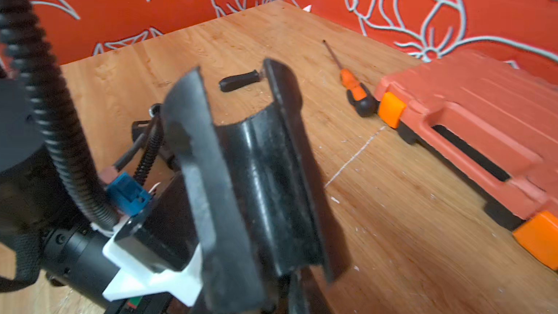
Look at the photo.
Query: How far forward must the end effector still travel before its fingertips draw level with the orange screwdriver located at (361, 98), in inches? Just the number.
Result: 11.2
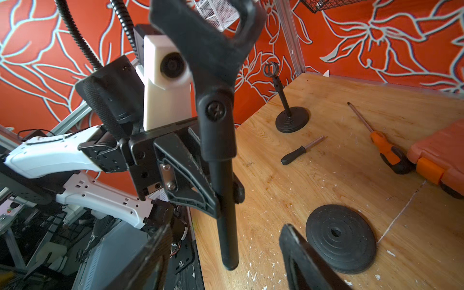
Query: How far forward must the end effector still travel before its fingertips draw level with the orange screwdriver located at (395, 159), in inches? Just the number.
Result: 8.5
